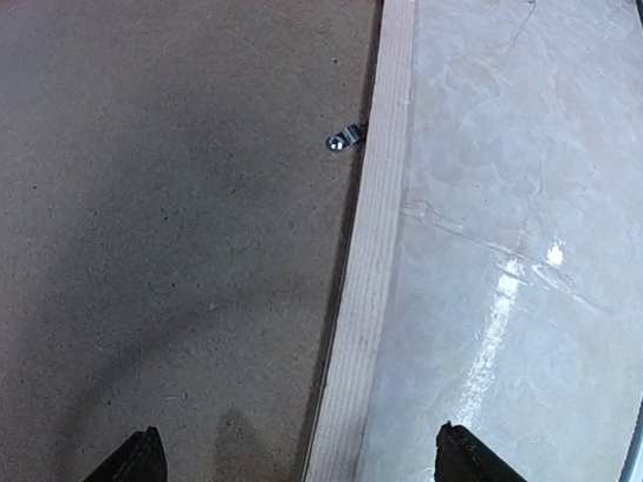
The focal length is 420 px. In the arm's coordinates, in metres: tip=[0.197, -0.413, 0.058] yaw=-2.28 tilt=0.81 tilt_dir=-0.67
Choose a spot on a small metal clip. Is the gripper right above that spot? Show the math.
Small metal clip: at (354, 134)
Going straight down, the gripper lands at: (304, 434)
Gap right in the picture: about 0.026 m
Gap up in the picture: about 0.120 m
Picture right, in the arm's axes = (cos(yaw), sin(yaw)) = (cos(-2.28), sin(-2.28)) = (-0.651, -0.759)
Picture up, in the arm's axes = (-sin(yaw), cos(yaw)) = (0.759, -0.651)
Move = gap right * picture right + gap up * picture up = 0.026 * (-0.651, -0.759) + 0.120 * (0.759, -0.651) = (0.074, -0.098) m
New position = tip + move = (0.197, -0.413) + (0.074, -0.098) = (0.271, -0.511) m
Length of the move = sqrt(0.074^2 + (-0.098)^2) = 0.123 m
Lined up (within 0.02 m)? 0.123 >= 0.02, so no
